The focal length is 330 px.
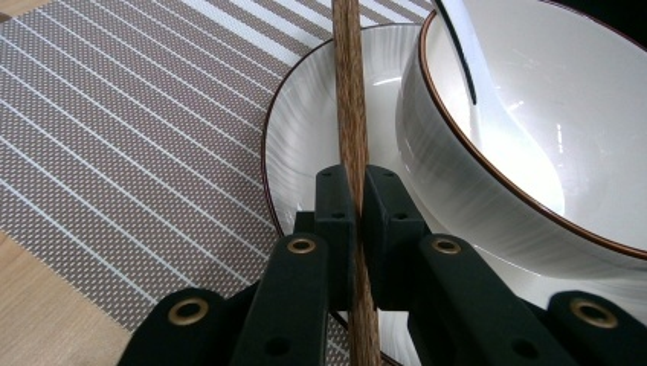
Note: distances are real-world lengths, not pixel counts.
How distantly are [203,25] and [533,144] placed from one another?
0.194m

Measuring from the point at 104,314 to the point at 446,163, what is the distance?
13.0 cm

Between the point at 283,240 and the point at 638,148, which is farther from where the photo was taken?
the point at 638,148

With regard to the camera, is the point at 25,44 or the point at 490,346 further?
the point at 25,44

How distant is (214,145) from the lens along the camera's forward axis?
162 mm

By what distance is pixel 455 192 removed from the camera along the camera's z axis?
0.326 ft

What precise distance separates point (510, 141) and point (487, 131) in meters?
0.017

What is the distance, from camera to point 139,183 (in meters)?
0.146

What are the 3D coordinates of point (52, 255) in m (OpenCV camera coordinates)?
(-0.104, 0.028, 0.127)

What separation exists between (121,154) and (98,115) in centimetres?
2.7

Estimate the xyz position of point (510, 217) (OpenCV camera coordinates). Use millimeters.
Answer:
(50, 9, 88)

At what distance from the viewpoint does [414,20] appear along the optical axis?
0.796 feet

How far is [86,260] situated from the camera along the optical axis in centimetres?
12.8

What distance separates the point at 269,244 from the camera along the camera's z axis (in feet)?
0.467

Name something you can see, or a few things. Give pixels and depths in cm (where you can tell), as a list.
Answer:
- bowl (533, 153): 14.6 cm
- chopstick (350, 92)
- plate (305, 138): 15.6 cm

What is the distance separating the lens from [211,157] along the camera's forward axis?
0.159 metres

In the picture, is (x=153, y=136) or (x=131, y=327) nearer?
(x=131, y=327)

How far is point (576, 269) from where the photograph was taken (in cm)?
9.3
